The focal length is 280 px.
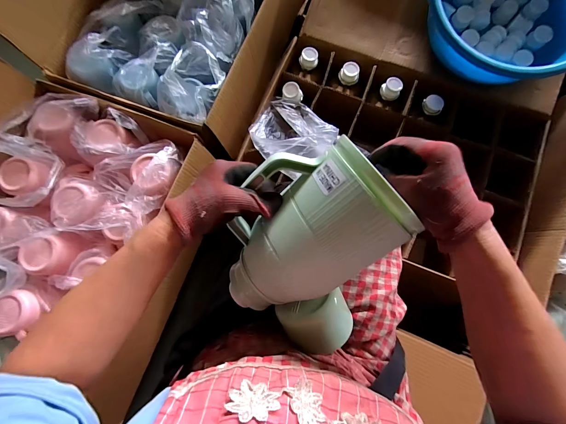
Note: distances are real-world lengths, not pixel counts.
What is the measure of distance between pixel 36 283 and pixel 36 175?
233 millimetres

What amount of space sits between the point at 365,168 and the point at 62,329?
298 mm

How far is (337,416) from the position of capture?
0.777 ft

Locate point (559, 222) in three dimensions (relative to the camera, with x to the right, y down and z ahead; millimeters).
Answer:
(597, 23, 596)

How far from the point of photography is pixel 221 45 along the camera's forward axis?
2.043ft

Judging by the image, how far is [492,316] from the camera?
24.1cm

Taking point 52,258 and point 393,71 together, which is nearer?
point 52,258

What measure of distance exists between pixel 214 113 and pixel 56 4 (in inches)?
15.72

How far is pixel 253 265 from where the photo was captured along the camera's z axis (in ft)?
1.024

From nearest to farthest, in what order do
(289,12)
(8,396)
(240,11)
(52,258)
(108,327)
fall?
(8,396)
(108,327)
(52,258)
(240,11)
(289,12)

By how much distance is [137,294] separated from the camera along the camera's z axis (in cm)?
27.3

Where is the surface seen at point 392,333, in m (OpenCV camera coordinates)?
(0.160, 0.178, 0.403)

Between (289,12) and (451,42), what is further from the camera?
(289,12)

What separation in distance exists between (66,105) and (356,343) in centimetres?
71.4

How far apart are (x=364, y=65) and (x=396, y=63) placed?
8.2 centimetres

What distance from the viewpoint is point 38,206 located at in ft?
2.018

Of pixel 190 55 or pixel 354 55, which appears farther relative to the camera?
pixel 354 55

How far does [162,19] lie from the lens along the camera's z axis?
2.205ft

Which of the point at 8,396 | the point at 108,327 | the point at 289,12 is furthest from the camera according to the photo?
the point at 289,12

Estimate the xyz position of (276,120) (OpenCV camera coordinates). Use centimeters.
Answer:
(-1.6, -23.0, 69.1)

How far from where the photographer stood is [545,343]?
225 millimetres

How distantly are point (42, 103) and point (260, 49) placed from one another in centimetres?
51.7

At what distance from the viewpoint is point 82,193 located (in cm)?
58.4
